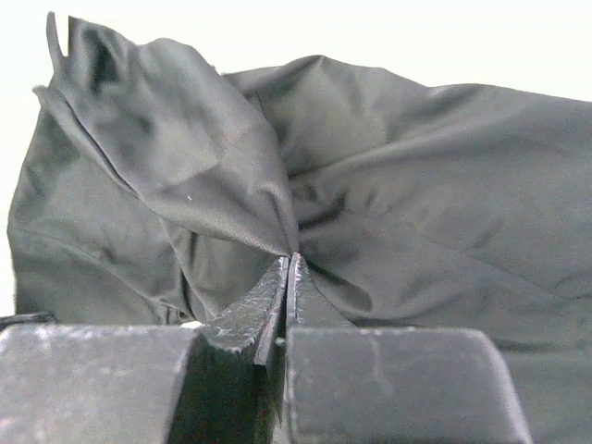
Query: Estimate depth: the surface at 327,311.
Result: 3.5 inches
Query: Please report the distance between the lens and the surface at 320,214.
Result: 11.1 inches
Query: How long would a straight line from the surface at 251,53 to the surface at 517,153 be?
Result: 8.5 inches
Query: In the actual world, the surface at 548,146 is how far from the surface at 320,214?
Result: 6.8 inches
Query: please estimate depth for the surface at 251,53
Result: 11.2 inches
